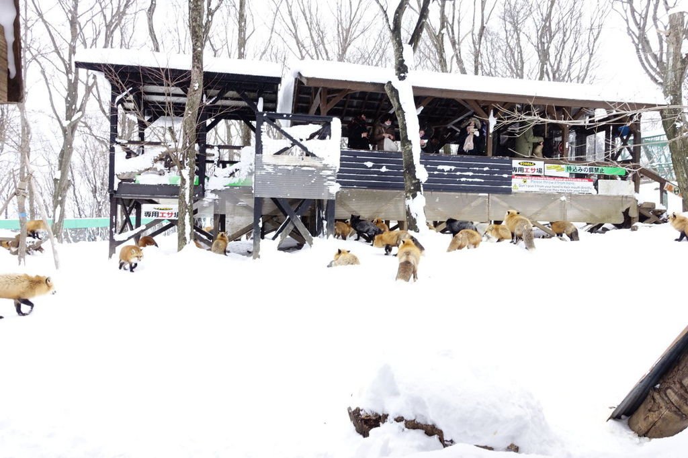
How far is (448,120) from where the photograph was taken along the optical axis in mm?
17625

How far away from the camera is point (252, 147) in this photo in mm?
12492

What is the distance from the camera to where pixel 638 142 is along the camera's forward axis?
15547 mm

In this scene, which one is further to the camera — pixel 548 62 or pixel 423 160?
pixel 548 62

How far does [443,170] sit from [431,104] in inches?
124

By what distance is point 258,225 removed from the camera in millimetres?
11438

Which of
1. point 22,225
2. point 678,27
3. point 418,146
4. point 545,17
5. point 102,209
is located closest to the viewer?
point 678,27

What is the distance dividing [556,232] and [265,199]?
8.14m

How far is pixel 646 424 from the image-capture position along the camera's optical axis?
372 cm

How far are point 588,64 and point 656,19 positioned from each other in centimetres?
1575

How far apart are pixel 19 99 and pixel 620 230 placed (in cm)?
1476

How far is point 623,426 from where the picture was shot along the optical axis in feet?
12.9

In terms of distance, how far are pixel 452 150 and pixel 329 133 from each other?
417 inches

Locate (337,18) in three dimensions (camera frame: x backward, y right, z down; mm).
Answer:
(-25531, -335, -11047)

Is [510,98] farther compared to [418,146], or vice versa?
[510,98]

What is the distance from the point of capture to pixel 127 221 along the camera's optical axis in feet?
43.2

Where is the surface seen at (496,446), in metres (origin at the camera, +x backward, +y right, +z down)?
(-3.45, 1.08, 1.54)

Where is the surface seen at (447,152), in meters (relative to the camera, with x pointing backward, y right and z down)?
(-20.78, 4.40, -3.28)

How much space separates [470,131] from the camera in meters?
15.6

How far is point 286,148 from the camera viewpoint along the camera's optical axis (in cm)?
1171

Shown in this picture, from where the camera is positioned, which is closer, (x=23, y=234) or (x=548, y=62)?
(x=23, y=234)

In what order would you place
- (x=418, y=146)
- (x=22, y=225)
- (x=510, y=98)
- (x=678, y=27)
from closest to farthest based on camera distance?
(x=678, y=27) < (x=22, y=225) < (x=418, y=146) < (x=510, y=98)

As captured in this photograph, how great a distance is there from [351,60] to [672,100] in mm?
21238
